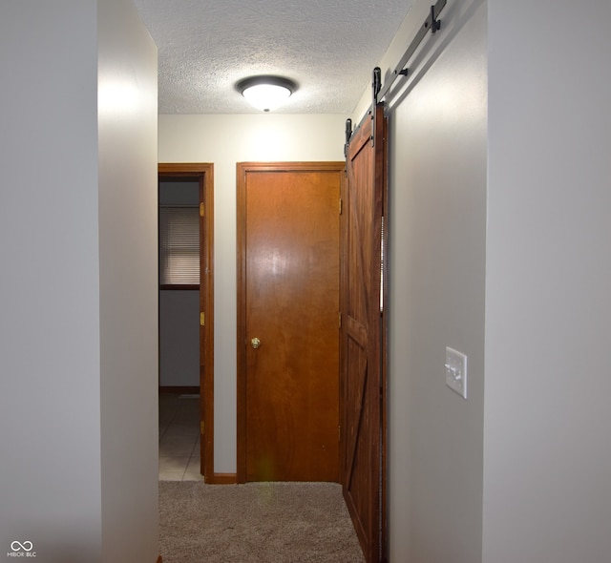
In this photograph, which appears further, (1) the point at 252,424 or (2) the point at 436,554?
(1) the point at 252,424

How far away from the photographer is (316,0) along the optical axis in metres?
1.95

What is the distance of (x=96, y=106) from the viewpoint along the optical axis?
1.60 meters

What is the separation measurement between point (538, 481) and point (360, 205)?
1.71m

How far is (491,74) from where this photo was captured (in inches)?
52.0

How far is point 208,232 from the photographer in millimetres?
3461

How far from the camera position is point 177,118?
350 centimetres

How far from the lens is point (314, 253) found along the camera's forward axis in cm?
348

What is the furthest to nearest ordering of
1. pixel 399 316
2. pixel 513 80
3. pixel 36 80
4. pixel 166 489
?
pixel 166 489 → pixel 399 316 → pixel 36 80 → pixel 513 80

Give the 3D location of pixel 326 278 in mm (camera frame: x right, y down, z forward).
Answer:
(138, -22, 3484)

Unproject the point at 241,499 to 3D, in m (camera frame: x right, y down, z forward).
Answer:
(-0.41, 1.37, 3.27)

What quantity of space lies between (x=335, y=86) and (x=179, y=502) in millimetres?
2666

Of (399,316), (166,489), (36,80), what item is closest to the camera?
(36,80)

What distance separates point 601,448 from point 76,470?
1555mm

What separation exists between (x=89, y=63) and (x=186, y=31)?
76 centimetres

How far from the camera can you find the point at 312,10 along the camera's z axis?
6.64ft

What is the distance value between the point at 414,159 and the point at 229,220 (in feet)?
5.80

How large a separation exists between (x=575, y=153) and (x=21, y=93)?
5.34ft

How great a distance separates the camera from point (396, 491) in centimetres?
226

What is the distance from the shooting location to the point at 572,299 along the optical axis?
4.47ft

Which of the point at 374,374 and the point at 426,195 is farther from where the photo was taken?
the point at 374,374

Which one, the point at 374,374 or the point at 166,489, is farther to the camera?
the point at 166,489

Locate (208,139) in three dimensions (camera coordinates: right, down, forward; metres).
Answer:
(-0.65, -0.95, 3.49)
